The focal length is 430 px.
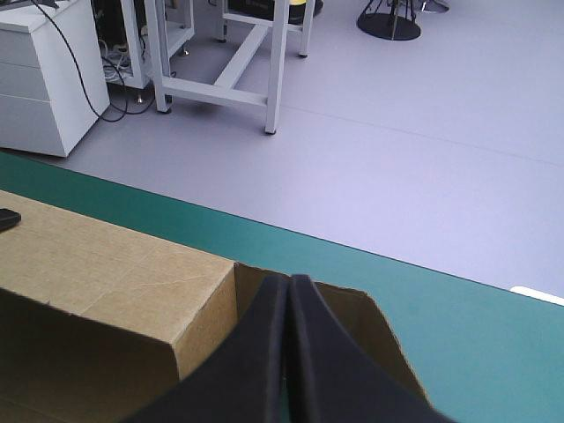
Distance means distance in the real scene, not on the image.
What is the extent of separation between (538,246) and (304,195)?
705mm

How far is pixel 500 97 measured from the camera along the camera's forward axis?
1.999 m

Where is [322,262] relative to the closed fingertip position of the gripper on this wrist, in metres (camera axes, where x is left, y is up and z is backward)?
(-0.054, -0.064, -0.465)

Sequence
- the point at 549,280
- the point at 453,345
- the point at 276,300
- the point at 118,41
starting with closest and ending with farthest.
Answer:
1. the point at 276,300
2. the point at 453,345
3. the point at 549,280
4. the point at 118,41

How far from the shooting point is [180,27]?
6.468 feet

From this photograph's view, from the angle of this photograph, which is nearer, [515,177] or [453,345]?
[453,345]

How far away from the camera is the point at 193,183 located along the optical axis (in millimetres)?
1352

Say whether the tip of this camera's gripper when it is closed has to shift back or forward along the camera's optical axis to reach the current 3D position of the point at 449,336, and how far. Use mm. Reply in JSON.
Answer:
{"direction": "forward", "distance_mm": 403}

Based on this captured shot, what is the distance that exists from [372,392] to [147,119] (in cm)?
162.7

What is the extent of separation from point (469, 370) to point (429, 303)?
89 millimetres

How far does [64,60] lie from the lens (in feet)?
4.287

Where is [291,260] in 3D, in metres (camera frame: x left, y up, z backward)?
(-0.014, -0.093, -0.584)

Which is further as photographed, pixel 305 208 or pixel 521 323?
pixel 305 208

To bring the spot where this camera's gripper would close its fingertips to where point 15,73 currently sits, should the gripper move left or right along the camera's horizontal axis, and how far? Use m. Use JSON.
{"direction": "left", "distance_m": 0.735}

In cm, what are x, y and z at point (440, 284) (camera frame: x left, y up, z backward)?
(-21.2, -12.4, -58.3)

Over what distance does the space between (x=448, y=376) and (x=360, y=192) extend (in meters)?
0.937

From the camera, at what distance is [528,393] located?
0.482 metres

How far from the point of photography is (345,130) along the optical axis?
1.665 metres

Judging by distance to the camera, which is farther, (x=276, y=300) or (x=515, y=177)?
(x=515, y=177)

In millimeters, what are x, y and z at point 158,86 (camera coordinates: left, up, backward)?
(452, 384, -1609)

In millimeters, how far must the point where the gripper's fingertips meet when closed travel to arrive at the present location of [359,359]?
45

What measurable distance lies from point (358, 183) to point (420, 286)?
2.861ft

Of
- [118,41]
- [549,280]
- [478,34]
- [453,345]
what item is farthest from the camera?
[478,34]

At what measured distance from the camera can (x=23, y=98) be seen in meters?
1.262

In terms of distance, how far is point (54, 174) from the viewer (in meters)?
0.655

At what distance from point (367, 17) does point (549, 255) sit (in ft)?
5.884

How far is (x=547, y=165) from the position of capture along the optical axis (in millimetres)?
1618
